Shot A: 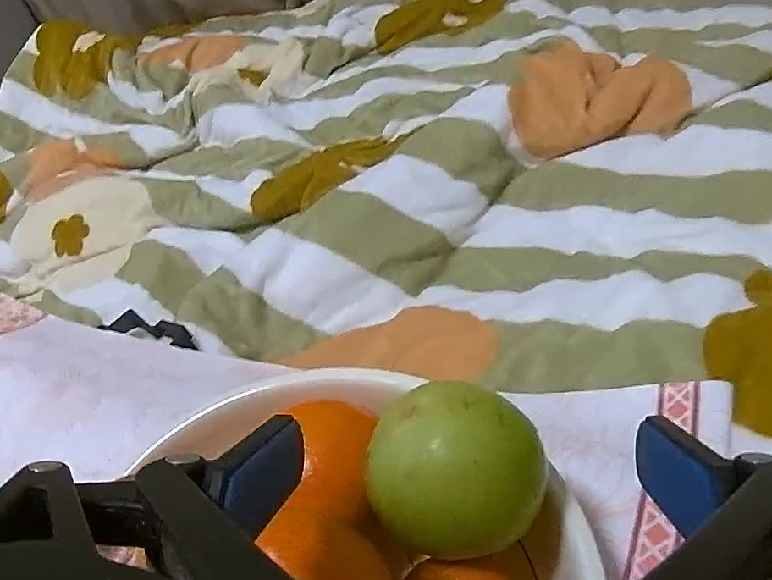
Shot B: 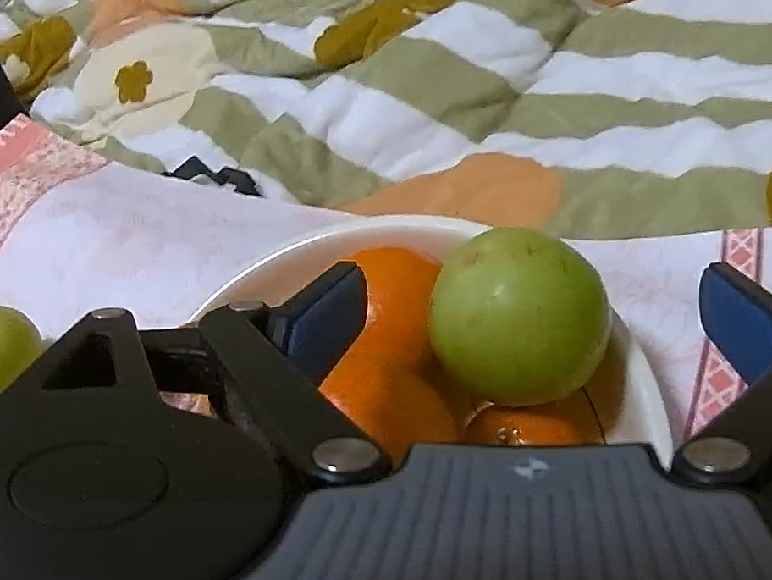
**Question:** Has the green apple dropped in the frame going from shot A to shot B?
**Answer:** No.

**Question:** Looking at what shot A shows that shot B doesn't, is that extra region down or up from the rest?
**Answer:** Up.

